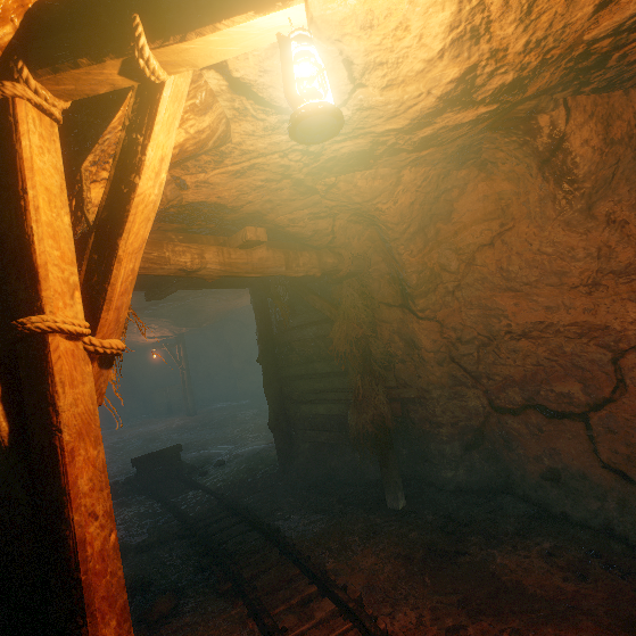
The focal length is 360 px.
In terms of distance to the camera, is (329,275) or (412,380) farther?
(412,380)

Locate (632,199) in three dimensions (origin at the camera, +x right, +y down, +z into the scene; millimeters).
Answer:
(3247, -1223, 3743)

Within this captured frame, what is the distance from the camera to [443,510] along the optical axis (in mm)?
5370

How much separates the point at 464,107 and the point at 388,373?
3886 millimetres

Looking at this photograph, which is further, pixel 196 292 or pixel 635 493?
pixel 196 292

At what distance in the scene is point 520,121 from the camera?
3660 millimetres

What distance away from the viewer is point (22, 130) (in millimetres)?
1568

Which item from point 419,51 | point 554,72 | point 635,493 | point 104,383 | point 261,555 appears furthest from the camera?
point 261,555

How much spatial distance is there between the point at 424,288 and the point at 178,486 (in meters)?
7.17

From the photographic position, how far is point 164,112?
1728mm

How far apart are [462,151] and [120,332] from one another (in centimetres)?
406

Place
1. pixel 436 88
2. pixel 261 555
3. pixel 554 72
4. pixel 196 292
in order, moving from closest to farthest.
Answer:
pixel 436 88 < pixel 554 72 < pixel 261 555 < pixel 196 292

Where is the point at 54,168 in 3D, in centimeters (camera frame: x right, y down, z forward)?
(-122, -69, 169)

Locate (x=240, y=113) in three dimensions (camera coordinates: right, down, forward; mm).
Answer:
(-589, -1562, 2778)

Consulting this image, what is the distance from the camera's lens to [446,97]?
9.35ft

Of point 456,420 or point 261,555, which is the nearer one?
point 261,555

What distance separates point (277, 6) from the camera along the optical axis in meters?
1.51

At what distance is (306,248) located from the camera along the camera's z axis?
5.84 metres

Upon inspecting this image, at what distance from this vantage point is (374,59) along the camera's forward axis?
7.76ft

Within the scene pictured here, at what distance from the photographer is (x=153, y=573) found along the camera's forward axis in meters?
5.03

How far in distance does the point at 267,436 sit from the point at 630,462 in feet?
31.9

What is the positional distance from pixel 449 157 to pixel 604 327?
2576 millimetres

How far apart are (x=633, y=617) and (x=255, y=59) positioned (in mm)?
4999
